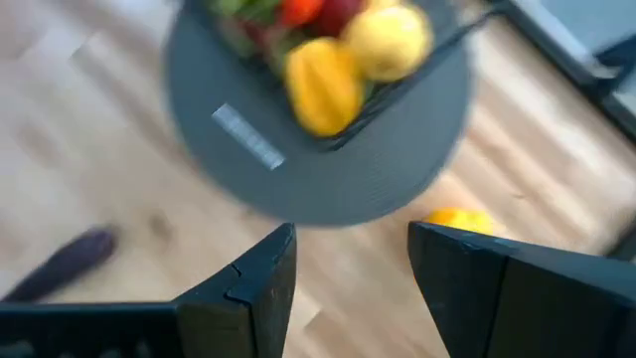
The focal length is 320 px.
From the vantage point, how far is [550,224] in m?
0.396

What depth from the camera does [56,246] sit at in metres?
0.367

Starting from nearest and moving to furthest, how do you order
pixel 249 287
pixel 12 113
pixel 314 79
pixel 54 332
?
pixel 54 332 → pixel 249 287 → pixel 314 79 → pixel 12 113

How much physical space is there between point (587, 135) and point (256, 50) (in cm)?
42.2

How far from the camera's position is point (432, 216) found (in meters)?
0.357

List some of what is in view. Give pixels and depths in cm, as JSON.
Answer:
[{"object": "yellow pepper", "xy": [459, 219], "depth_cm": 32.4}]

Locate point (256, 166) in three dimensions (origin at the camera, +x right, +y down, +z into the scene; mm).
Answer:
(-80, -15, 384)

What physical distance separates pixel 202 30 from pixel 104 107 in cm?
14.9

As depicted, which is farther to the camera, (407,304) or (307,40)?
(407,304)

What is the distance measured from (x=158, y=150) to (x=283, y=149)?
149 mm

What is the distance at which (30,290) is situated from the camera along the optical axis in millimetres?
336

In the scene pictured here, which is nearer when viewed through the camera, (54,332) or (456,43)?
(54,332)

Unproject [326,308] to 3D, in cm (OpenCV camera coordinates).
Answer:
(0.3, 15.3, 37.8)

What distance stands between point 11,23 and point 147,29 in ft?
0.516

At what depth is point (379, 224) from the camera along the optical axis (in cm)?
38.7

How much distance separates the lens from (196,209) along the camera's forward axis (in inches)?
14.88

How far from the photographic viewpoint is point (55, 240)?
0.368 metres

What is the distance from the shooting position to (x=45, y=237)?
367mm
